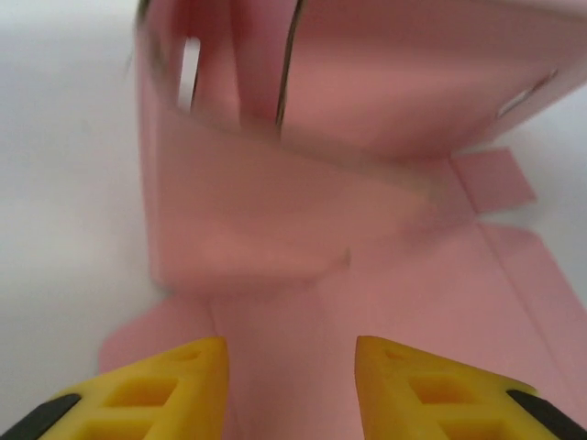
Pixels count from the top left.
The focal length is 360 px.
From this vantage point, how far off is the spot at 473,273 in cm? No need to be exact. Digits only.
17
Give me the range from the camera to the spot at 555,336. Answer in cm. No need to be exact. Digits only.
17
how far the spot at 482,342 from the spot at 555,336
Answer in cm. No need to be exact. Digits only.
4
